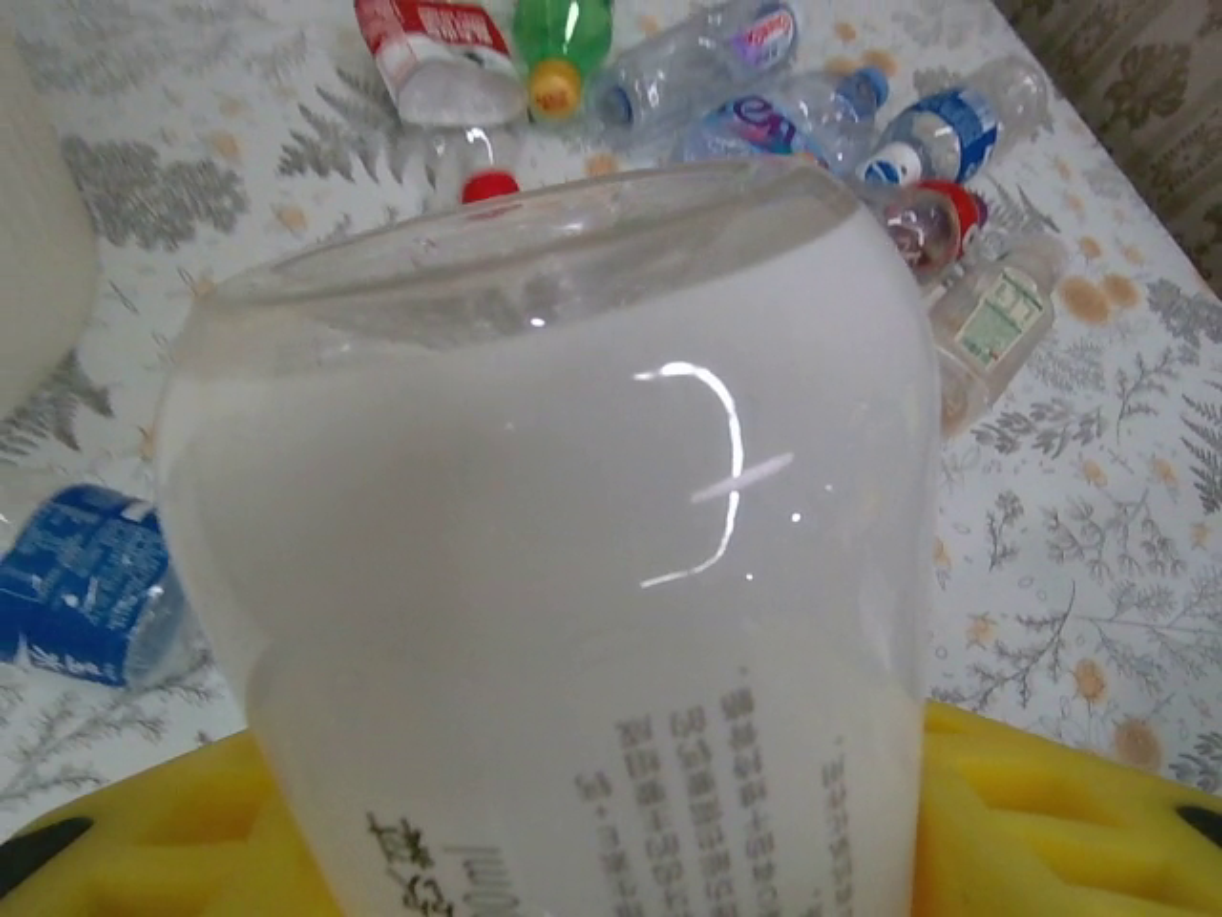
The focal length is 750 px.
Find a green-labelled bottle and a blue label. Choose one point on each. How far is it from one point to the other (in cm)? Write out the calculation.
Green-labelled bottle: at (562, 37), depth ≈ 43.1 cm
Blue label: at (86, 564), depth ≈ 24.2 cm
Offset across the image ≈ 31.5 cm
Depth offset = 43.1 − 24.2 = 18.9 cm
Distance = √(offset across the image² + depth offset²) = √(31.5² + 18.9²) = 36.7 cm
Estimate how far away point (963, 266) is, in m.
0.51
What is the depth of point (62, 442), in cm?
31.3
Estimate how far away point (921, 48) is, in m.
0.60
